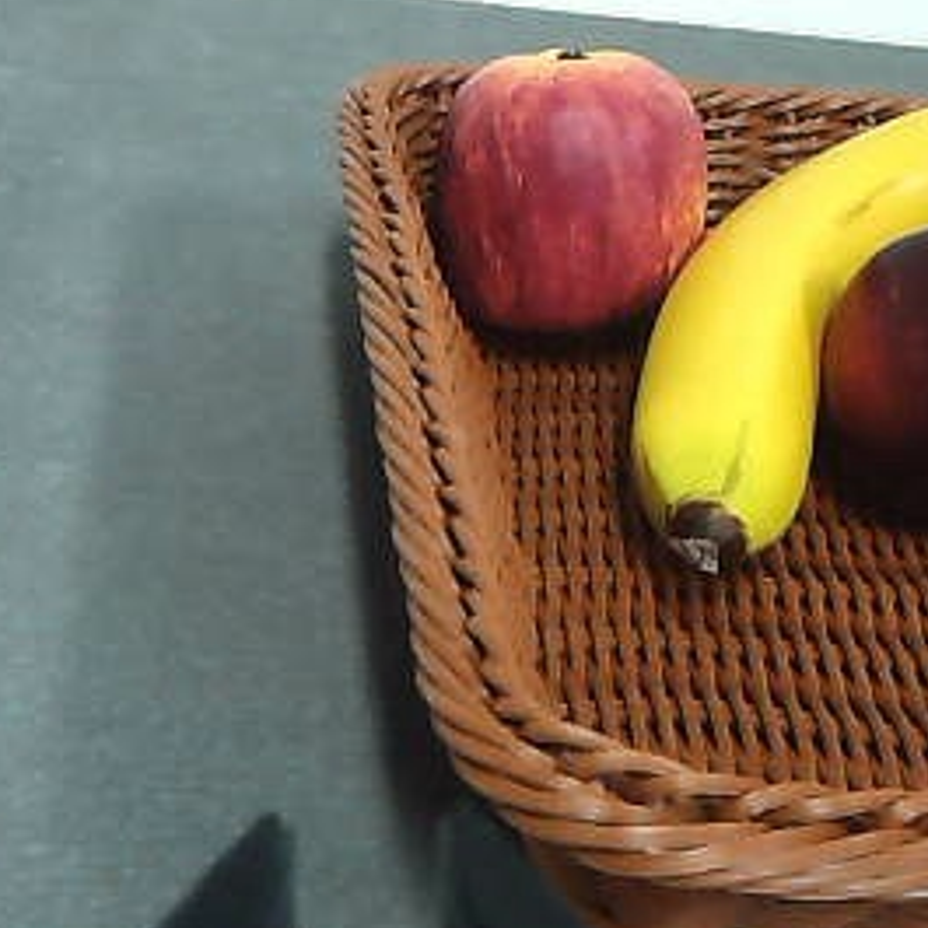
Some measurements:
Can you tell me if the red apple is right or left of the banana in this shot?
Left.
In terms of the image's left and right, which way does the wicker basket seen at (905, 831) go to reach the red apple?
Left.
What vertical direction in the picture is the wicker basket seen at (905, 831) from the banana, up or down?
Down.
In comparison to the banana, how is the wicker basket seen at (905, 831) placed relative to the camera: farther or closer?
Closer.
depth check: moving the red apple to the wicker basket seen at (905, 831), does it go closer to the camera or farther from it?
Closer.
